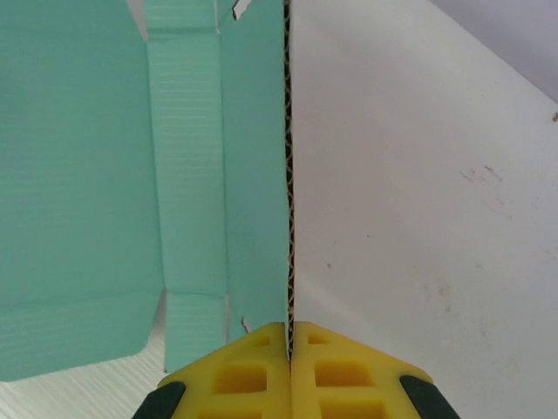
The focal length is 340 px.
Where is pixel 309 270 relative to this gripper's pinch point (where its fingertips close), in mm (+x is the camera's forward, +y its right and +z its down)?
(170, 22, 11)

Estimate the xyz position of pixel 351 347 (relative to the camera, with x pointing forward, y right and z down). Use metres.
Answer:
(0.075, 0.016, 0.030)

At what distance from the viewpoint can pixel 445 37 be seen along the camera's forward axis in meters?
0.376

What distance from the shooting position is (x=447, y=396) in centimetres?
25.4

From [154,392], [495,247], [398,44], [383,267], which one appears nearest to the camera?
[154,392]

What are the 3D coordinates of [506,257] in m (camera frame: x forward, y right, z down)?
(0.302, 0.202, 0.044)

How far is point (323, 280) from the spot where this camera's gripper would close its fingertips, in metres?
0.174

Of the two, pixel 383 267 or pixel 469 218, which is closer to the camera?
pixel 383 267

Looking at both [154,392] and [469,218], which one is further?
[469,218]

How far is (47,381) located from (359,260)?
0.226 metres

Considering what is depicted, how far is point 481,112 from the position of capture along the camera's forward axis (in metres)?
0.352

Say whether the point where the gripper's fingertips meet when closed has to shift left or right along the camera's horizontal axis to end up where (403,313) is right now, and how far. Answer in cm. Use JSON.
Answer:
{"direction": "right", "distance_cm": 9.6}

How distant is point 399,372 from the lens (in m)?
0.064

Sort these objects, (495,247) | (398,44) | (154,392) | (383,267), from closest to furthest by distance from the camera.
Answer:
(154,392) → (383,267) → (495,247) → (398,44)

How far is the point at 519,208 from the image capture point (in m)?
0.322

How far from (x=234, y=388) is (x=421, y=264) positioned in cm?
24.7

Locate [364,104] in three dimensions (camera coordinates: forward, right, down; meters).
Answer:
(0.325, 0.080, -0.100)

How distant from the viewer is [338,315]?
0.844ft

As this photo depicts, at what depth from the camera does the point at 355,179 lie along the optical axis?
29.7cm

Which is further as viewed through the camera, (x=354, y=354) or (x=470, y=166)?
(x=470, y=166)

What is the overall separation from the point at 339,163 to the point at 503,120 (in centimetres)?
19.8

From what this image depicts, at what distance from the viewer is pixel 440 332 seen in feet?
0.882

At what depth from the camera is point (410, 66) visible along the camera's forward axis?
1.155 ft

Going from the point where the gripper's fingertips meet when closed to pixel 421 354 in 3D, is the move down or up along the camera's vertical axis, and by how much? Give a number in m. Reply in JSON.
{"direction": "down", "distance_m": 0.076}

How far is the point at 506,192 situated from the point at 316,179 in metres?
0.190

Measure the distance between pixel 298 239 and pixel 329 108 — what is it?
0.129 metres

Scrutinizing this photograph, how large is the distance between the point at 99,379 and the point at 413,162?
0.979 ft
